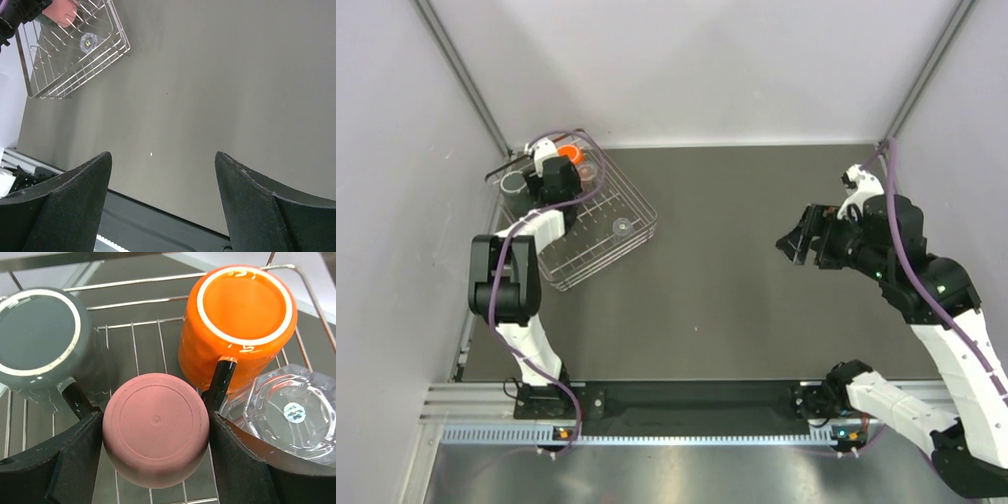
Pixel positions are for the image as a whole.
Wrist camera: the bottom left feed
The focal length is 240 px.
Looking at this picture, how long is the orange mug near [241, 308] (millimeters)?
117 mm
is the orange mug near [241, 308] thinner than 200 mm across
yes
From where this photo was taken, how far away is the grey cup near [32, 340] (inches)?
6.5 in
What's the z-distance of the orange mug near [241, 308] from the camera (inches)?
7.0 in
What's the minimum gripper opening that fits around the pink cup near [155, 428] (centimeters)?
5.9 cm
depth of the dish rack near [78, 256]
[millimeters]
193 mm
